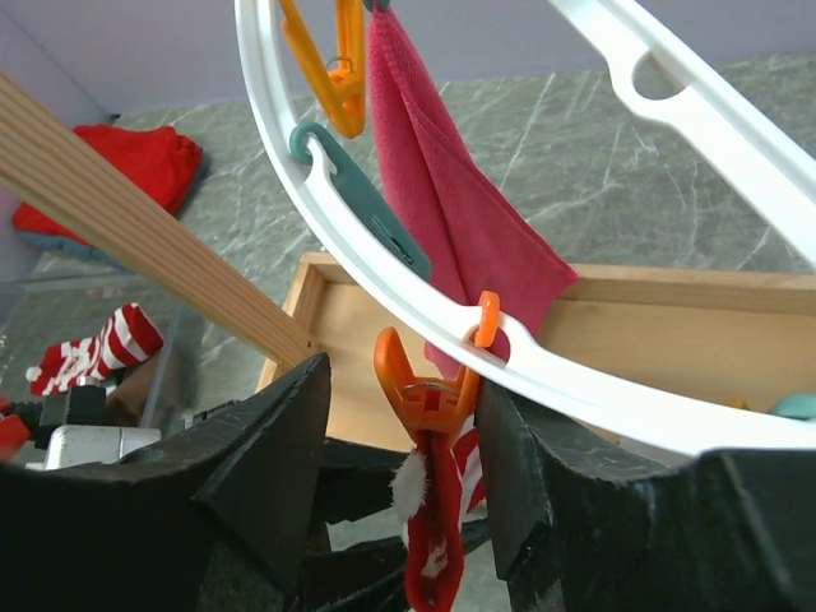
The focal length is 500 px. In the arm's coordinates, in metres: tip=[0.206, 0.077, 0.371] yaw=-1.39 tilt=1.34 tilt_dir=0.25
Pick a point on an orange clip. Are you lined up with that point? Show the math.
Orange clip: at (427, 395)
Where the gripper would land if it went straight down: (399, 365)
Gap right in the image: about 0.008 m
Gap up in the image: about -0.009 m
Image right, in the arm's axes = (cos(yaw), sin(yaw)) = (cos(-1.39), sin(-1.39)) = (0.180, -0.984)
Image up, in the arm's axes = (-sin(yaw), cos(yaw)) = (0.984, 0.180)
Move = gap right * image right + gap up * image up = 0.008 * (0.180, -0.984) + (-0.009) * (0.984, 0.180) = (-0.007, -0.009) m
Target = tip + move = (0.206, 0.077) + (-0.007, -0.009) = (0.199, 0.068) m
Distance to move = sqrt((-0.007)^2 + (-0.009)^2) = 0.011 m
Lined up (within 0.02 m)? 0.011 < 0.02, so yes
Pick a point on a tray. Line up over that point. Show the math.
Tray: at (687, 338)
Where the gripper would land if it went straight down: (399, 365)
Gap right in the image: about 0.172 m
Gap up in the image: about 0.135 m
Image right, in the arm's axes = (cos(yaw), sin(yaw)) = (cos(-1.39), sin(-1.39)) = (0.180, -0.984)
Image up, in the arm's axes = (-sin(yaw), cos(yaw)) = (0.984, 0.180)
Move = gap right * image right + gap up * image up = 0.172 * (0.180, -0.984) + 0.135 * (0.984, 0.180) = (0.164, -0.145) m
Target = tip + move = (0.206, 0.077) + (0.164, -0.145) = (0.370, -0.068) m
Distance to move = sqrt(0.164^2 + (-0.145)^2) = 0.219 m
Lined up before moving (within 0.02 m)? 0.219 >= 0.02, so no
